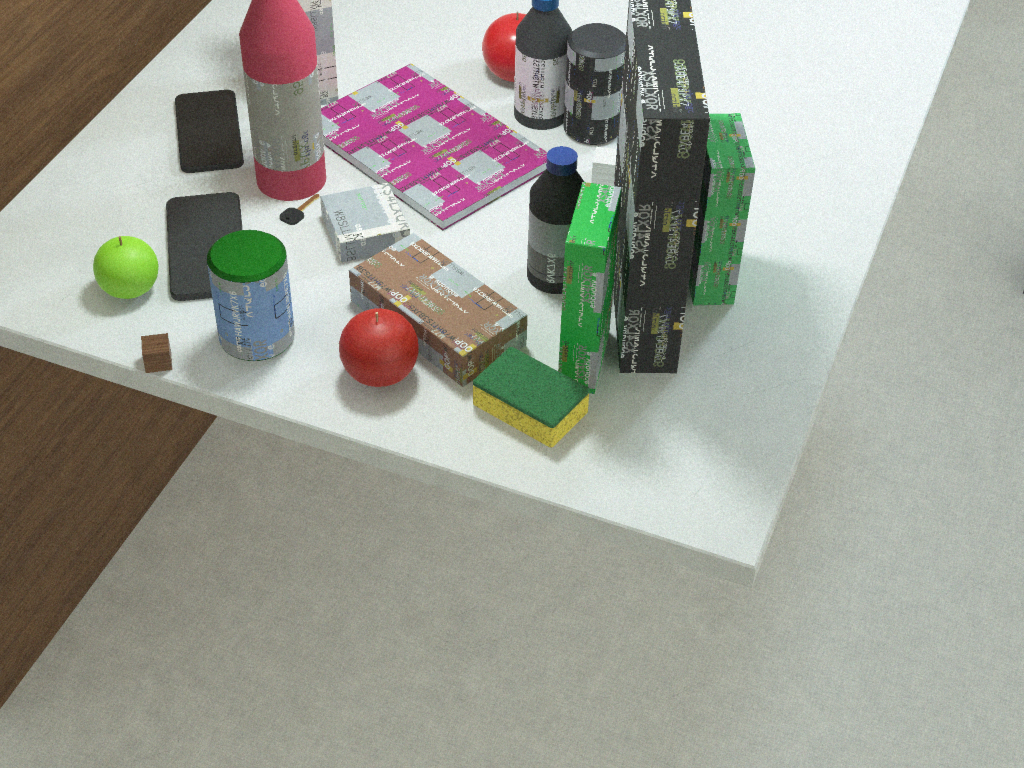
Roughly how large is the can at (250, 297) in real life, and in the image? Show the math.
Actual span ≈ 12.6 cm
Opposite edges: (243, 230), (257, 360)
Span in the image = sqrt((257 - 243)^2 + (360 - 230)^2) = 131 px
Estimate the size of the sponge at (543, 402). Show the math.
Actual span ≈ 10.0 cm
Opposite edges: (484, 370), (577, 422)
Span in the image = sqrt((577 - 484)^2 + (422 - 370)^2) = 107 px
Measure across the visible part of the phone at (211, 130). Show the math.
Actual span ≈ 6.7 cm
Opposite edges: (178, 134), (239, 128)
Span in the image = sqrt((239 - 178)^2 + (134 - 128)^2) = 61 px
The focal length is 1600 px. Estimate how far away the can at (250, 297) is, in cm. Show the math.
Depth = focal length * actual span / span in the image = 1600 * 12.6 / 131 = 153.9 cm
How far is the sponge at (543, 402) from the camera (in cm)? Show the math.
Depth = focal length * actual span / span in the image = 1600 * 10.0 / 107 = 149.5 cm
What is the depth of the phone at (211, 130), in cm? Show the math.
Depth = focal length * actual span / span in the image = 1600 * 6.7 / 61 = 175.7 cm
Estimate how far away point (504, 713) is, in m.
2.21
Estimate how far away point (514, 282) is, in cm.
164.1
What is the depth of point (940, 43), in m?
1.96
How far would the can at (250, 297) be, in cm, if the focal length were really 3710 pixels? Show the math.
Depth = focal length * actual span / span in the image = 3710 * 12.6 / 131 = 356.8 cm
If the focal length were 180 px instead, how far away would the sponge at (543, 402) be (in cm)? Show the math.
Depth = focal length * actual span / span in the image = 180 * 10.0 / 107 = 16.8 cm
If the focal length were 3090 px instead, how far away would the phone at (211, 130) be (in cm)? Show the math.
Depth = focal length * actual span / span in the image = 3090 * 6.7 / 61 = 339.4 cm
